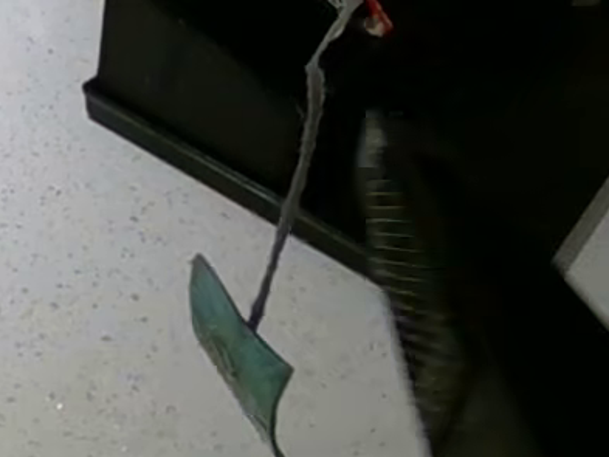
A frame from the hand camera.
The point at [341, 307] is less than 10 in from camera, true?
No.
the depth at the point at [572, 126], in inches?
23.3 in.
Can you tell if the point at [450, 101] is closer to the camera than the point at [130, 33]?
No.
